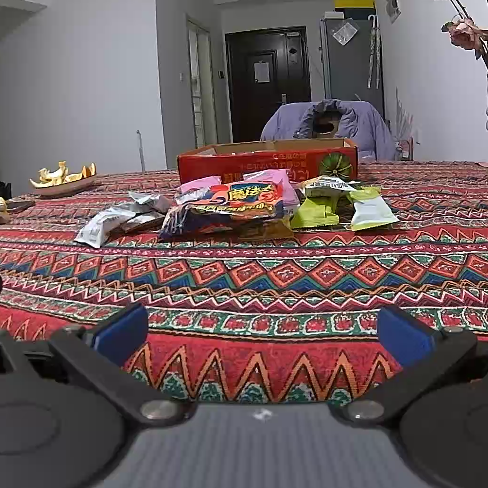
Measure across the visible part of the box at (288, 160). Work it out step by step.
True size: about 32.4 cm
Edges: (178, 166), (357, 157)
Size in the image = sqrt((357 - 178)^2 + (166 - 157)^2) = 179 px
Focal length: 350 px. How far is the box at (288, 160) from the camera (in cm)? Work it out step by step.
Depth = focal length * true size / size in the image = 350 * 32.4 / 179 = 63.4 cm
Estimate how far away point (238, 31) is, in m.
4.605
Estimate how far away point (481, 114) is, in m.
1.054
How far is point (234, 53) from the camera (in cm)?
474.0
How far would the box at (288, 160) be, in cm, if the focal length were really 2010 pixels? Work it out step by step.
Depth = focal length * true size / size in the image = 2010 * 32.4 / 179 = 363.8 cm
